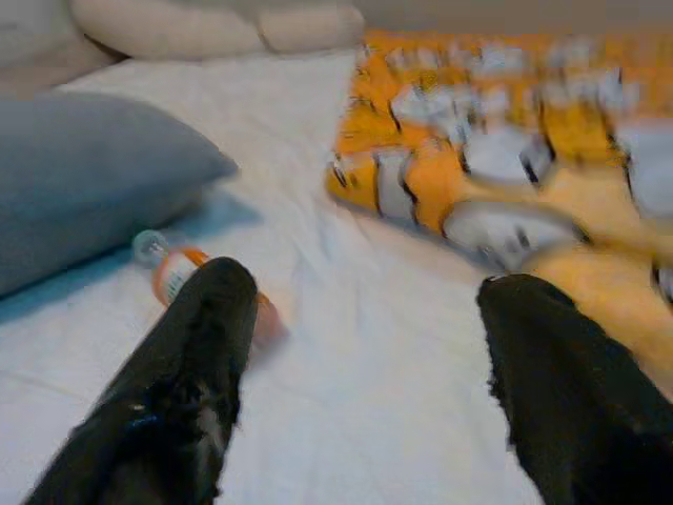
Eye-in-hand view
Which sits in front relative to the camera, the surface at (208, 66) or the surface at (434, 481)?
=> The surface at (434, 481) is nearer the lens.
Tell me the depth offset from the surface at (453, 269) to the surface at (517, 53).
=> Close to 533 mm.
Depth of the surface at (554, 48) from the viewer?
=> It's about 920 mm away.
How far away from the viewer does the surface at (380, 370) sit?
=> Approximately 298 mm.
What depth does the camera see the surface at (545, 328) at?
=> I'd say 75 mm.
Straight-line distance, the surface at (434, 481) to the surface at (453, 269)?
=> approx 179 mm
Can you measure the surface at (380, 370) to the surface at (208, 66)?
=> About 954 mm apart.
